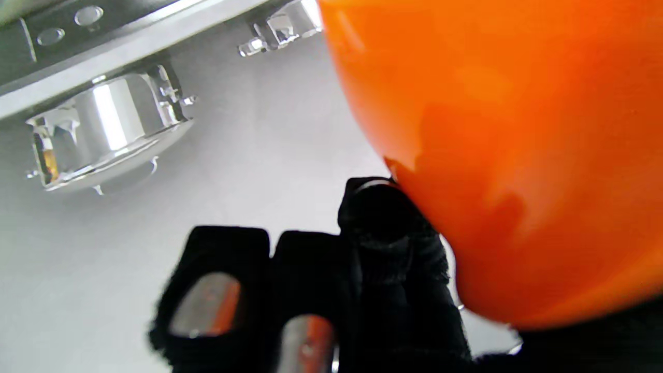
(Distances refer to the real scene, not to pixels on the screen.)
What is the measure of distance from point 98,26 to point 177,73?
0.321ft

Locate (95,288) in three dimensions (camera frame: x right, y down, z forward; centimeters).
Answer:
(-20.7, 8.9, 23.8)

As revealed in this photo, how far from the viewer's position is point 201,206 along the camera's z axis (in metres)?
0.254

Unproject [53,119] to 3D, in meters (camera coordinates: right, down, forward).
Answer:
(-0.263, -0.059, 0.257)

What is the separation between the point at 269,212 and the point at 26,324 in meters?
0.220

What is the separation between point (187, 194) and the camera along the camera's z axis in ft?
0.837

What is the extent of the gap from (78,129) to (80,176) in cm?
4.4

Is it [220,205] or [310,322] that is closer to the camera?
[310,322]

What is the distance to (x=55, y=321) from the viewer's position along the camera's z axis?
9.14 inches

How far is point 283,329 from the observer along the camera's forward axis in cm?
7.1

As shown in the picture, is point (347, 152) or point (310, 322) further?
point (347, 152)

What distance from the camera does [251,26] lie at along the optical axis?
0.895 feet

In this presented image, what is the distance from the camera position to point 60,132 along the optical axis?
25.5cm

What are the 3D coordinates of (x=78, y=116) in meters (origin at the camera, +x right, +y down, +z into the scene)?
(-0.239, -0.062, 0.257)

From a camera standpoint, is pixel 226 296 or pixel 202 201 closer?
pixel 226 296

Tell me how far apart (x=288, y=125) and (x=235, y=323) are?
22.3 centimetres

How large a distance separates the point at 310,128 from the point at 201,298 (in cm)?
21.9

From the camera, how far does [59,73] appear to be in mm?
264

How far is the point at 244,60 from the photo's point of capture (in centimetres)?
27.5

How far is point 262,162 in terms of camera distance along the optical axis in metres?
0.265

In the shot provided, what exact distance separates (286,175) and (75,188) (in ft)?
0.615
